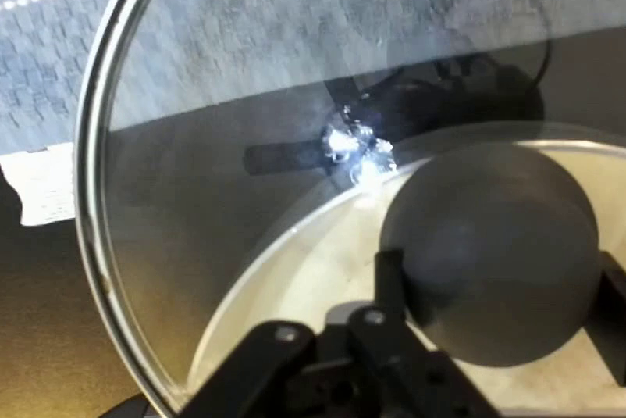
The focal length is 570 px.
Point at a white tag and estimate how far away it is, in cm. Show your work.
Position in the image: (38, 170)
Opposite edges: (35, 152), (50, 222)
Apparent size = √((50 - 35)² + (222 - 152)²) = 72 px
True size ≈ 3.4 cm
Distance = focal length × true size / apparent size = 570 × 3.4 / 72 = 26.9 cm
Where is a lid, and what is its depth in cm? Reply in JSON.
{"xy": [295, 73], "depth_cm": 24.9}
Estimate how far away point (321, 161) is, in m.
0.260
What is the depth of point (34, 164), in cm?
26.2
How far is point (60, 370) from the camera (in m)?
0.309
